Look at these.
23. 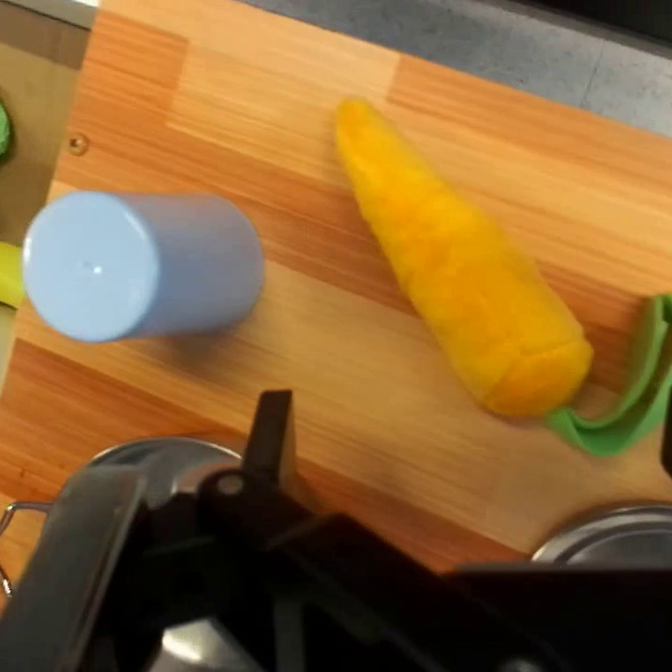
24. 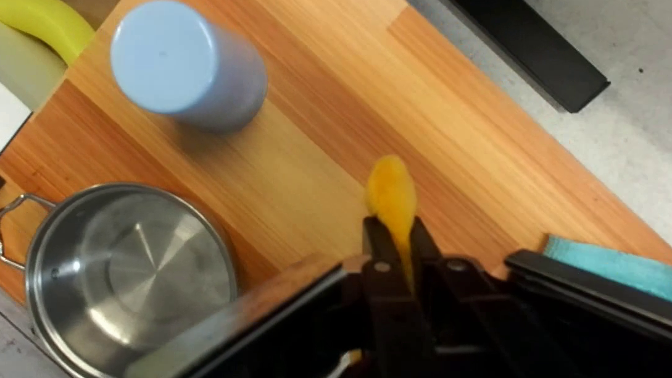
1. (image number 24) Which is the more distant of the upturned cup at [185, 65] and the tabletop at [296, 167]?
the tabletop
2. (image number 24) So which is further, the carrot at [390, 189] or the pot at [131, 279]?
the pot
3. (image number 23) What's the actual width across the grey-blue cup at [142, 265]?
39mm
